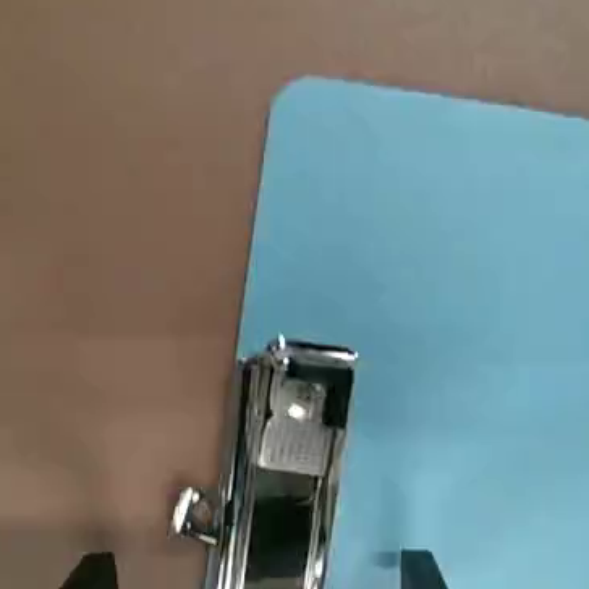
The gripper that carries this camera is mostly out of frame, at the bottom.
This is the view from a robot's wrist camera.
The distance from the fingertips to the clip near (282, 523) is 12 millimeters.
